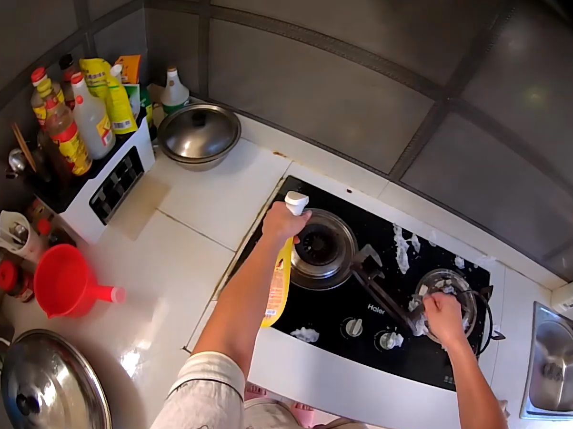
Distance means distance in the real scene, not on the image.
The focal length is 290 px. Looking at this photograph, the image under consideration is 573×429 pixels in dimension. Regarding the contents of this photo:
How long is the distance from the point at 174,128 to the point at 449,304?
767 millimetres

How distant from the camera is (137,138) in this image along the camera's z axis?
64.9 cm

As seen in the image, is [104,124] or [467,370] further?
[104,124]

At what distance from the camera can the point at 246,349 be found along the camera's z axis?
11.88 inches

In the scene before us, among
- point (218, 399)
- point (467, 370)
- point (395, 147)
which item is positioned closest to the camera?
point (218, 399)

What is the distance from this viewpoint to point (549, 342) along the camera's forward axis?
77.0 cm

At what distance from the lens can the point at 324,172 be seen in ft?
2.83

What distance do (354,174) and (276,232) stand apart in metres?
0.49

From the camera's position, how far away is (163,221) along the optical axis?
716 mm

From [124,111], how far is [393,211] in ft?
2.49

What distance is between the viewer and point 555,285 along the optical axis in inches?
29.36

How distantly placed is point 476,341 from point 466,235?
0.35 metres

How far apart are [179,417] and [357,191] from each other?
2.445ft

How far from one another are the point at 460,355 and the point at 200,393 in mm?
361

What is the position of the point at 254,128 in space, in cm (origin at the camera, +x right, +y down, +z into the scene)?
(-10.1, -26.5, 87.5)

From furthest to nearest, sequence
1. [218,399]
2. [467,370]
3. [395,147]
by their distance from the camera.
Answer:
1. [395,147]
2. [467,370]
3. [218,399]

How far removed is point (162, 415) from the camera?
0.20m

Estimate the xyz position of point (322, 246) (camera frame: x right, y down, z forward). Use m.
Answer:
(0.087, 0.078, 0.701)

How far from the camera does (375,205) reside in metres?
0.81

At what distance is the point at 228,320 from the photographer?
30.6cm

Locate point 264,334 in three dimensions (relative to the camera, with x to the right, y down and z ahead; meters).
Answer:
(-0.055, 0.269, 0.614)

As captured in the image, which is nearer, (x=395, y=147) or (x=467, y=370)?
(x=467, y=370)
